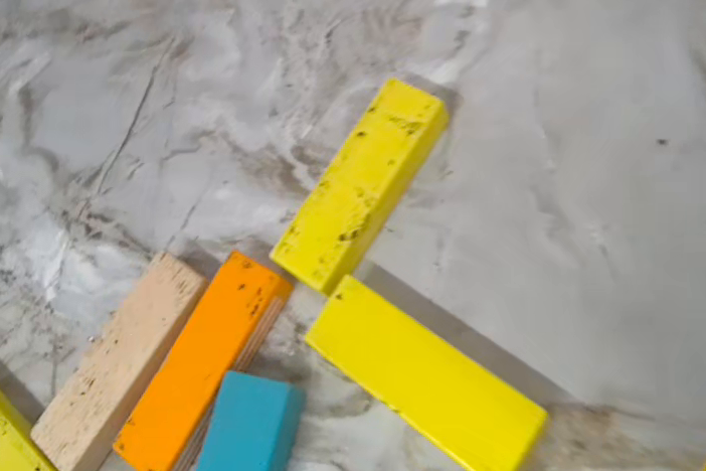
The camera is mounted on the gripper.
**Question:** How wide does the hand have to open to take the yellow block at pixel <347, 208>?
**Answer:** roughly 3.2 cm

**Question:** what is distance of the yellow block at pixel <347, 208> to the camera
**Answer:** The depth is 27.2 cm.

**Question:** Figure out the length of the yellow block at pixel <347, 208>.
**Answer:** I'd guess 8.8 cm.

